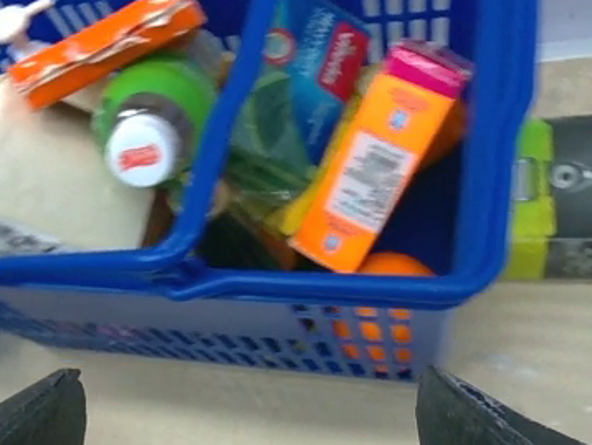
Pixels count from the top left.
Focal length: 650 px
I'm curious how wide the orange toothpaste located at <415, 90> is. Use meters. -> roughly 0.043 m
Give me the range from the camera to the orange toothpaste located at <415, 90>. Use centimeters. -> roughly 34.0 cm
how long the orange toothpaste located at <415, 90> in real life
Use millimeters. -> roughly 135 mm
